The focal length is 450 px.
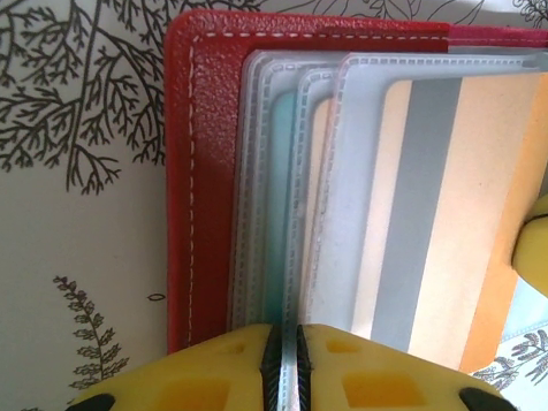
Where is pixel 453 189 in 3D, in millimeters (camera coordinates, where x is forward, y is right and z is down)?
(99, 40, -4)

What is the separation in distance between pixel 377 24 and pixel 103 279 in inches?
2.68

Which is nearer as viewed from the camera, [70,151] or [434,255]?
[70,151]

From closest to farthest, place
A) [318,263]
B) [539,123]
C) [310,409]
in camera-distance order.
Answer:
[310,409] < [318,263] < [539,123]

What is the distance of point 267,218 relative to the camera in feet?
0.266

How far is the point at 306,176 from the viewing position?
0.256 ft

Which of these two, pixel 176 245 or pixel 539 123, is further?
pixel 539 123

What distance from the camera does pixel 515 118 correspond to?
10.0cm

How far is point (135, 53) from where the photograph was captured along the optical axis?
0.070 m

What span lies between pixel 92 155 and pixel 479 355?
12.4 cm

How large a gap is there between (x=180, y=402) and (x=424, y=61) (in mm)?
71

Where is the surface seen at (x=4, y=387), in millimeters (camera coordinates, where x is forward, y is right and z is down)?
(79, -47, 31)

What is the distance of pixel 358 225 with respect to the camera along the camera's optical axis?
89 millimetres

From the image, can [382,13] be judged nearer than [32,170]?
No

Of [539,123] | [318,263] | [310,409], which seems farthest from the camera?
[539,123]

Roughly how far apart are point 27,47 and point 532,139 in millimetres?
109

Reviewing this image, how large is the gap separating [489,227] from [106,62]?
0.095m

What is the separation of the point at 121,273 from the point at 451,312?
0.084 metres

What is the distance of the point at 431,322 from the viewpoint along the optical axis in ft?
0.379

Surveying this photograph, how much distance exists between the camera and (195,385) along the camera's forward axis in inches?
2.81

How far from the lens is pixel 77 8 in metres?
0.063

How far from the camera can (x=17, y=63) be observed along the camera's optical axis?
0.205 feet

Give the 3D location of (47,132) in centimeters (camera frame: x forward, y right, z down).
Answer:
(6.8, -3.4, -1.1)
